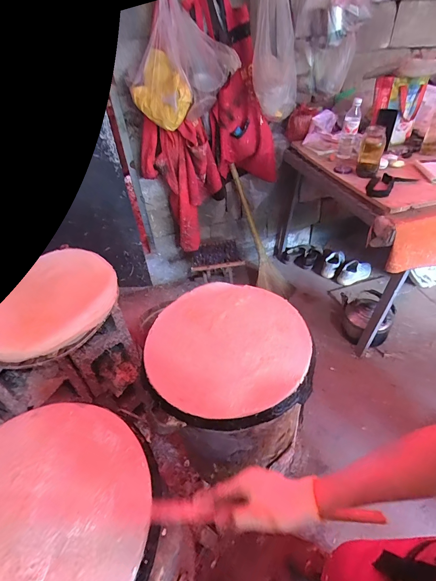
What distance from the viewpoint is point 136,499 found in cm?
49.6

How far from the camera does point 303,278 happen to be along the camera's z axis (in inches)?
86.24

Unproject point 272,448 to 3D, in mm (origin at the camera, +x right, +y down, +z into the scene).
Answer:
(140, 405, 806)

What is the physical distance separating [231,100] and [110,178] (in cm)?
63.4

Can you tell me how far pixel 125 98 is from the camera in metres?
1.404

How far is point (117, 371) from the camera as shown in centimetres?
111.8

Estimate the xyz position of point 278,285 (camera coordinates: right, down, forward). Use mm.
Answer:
(401, -33, 2104)

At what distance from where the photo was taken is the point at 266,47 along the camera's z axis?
121.1 cm

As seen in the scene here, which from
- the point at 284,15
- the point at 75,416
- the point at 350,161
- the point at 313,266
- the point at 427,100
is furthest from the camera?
the point at 313,266

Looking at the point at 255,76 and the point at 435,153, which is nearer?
the point at 255,76

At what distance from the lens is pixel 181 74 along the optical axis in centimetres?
120.2

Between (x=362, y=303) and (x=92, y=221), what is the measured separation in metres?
1.461

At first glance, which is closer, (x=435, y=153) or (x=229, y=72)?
(x=229, y=72)

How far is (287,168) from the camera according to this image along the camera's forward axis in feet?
5.647

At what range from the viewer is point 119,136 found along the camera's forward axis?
5.063 feet

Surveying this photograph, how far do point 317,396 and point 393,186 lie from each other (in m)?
0.965

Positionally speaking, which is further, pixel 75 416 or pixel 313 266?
pixel 313 266

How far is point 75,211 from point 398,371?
1772 mm

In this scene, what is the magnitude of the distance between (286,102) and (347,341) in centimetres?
123.2

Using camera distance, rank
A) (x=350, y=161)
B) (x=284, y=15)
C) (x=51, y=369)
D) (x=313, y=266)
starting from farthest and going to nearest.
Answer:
1. (x=313, y=266)
2. (x=350, y=161)
3. (x=284, y=15)
4. (x=51, y=369)

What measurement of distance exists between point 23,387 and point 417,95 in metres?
1.900

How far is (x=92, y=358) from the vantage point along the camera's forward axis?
3.399ft

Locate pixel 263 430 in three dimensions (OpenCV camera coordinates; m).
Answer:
(0.101, 0.309, 0.694)
